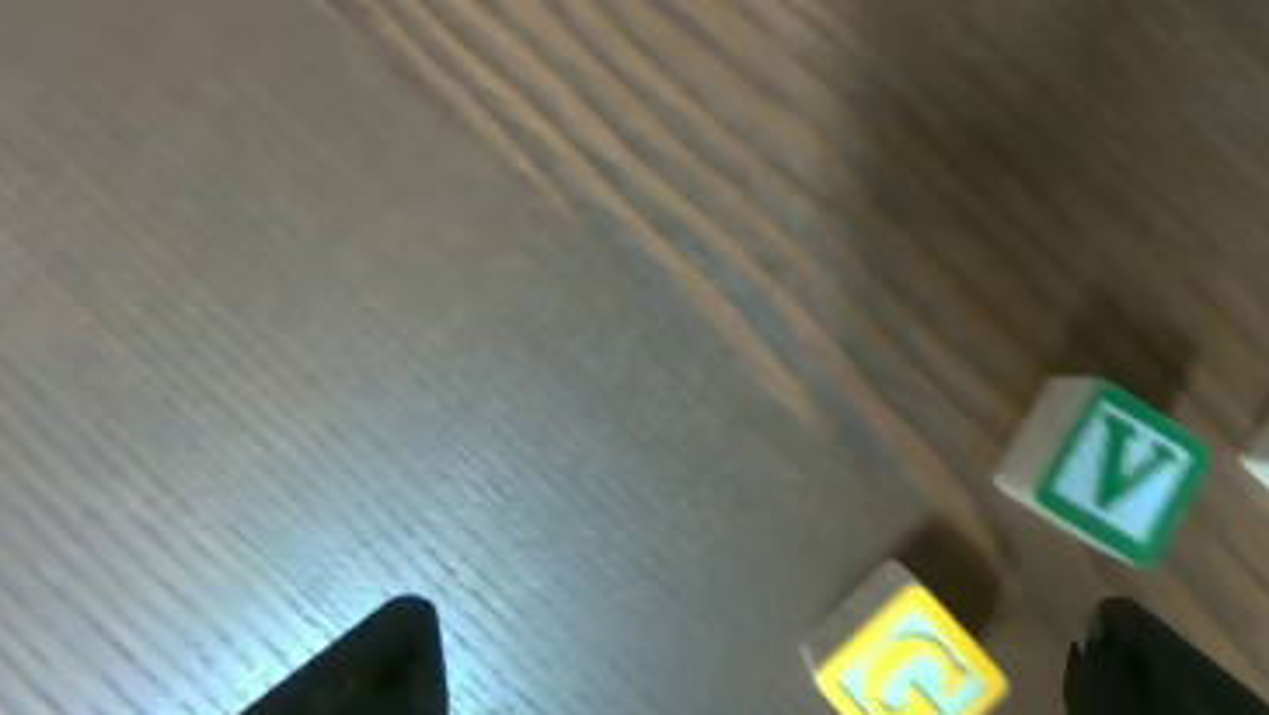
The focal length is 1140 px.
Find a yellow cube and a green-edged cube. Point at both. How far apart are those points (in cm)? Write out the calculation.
Yellow cube: at (908, 678), depth ≈ 23.4 cm
Green-edged cube: at (1103, 469), depth ≈ 24.0 cm
Difference in the image plane ≈ 6.0 cm
Depth difference = 24.0 - 23.4 = 0.6 cm
Straight-line distance = √(difference in the image plane² + depth difference²) = √(6.0² + 0.6²) = 6.0 cm
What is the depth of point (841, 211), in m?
0.273
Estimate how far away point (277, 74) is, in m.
0.268
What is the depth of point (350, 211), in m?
0.266
